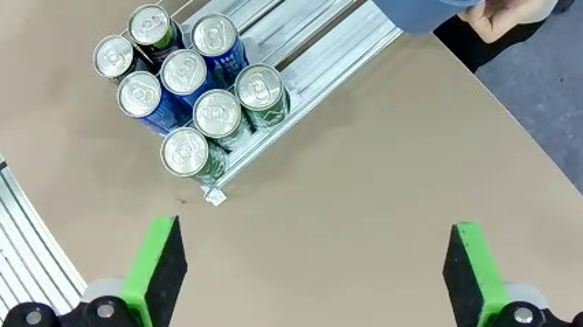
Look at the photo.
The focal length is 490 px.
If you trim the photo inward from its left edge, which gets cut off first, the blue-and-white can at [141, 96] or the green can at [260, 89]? the blue-and-white can
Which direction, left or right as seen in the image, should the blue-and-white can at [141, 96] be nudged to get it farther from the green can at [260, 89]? left
